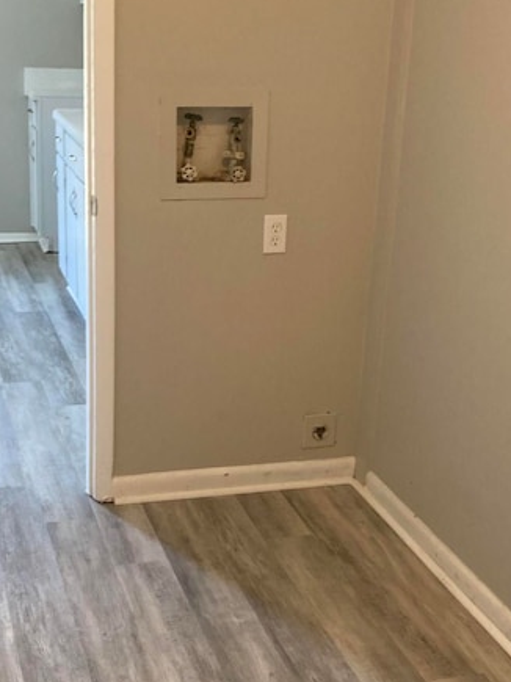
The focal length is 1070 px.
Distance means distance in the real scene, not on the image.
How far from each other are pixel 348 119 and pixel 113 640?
166 cm

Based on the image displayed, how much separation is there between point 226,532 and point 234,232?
0.90m

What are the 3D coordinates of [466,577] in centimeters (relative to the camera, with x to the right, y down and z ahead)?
(57, 64, 288)

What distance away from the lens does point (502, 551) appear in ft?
8.88

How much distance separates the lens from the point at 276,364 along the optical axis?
11.2 ft

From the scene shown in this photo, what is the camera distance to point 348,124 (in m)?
3.24

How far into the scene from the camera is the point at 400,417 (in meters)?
3.26

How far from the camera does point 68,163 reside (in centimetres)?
515

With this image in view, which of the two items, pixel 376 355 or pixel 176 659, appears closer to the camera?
pixel 176 659

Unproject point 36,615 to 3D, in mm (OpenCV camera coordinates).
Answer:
(-560, 702, 2695)

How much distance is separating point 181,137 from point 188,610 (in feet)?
4.42

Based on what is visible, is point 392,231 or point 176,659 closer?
point 176,659

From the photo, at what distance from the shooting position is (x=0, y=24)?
6157 mm

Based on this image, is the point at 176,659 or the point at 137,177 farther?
the point at 137,177

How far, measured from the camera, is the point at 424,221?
3063 millimetres

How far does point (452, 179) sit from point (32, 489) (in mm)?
1603

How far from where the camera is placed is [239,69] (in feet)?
10.1

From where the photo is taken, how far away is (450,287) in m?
2.92

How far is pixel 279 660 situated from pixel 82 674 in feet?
1.57

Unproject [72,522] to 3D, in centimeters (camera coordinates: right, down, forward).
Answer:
(-55, 55, 318)

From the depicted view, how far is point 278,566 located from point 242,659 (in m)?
0.47
